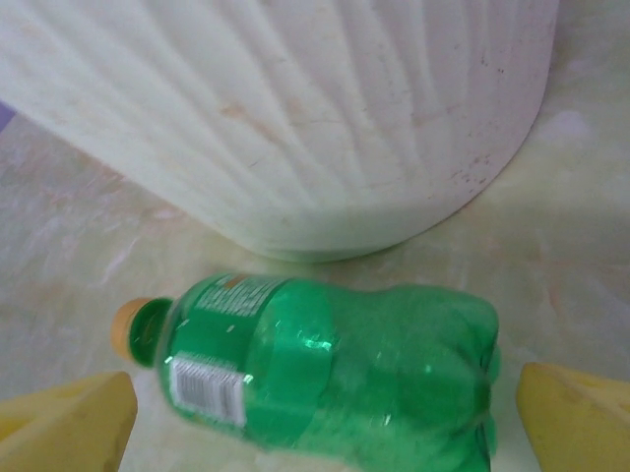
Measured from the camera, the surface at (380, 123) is 11.1 centimeters away.
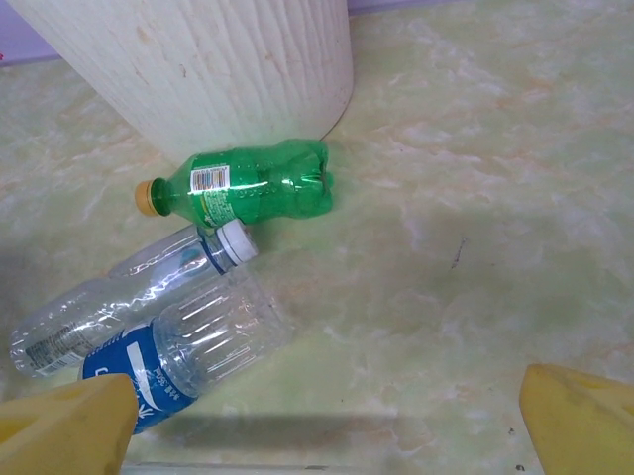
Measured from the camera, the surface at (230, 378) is 27.0 centimeters away.
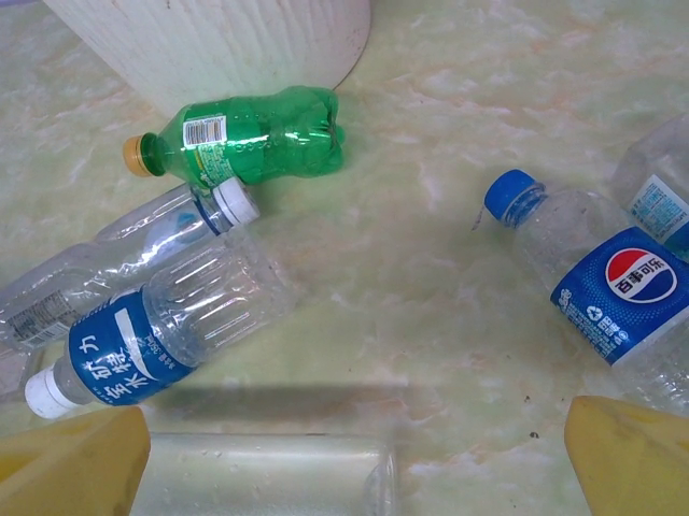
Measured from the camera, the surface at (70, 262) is 26.4 centimeters away.
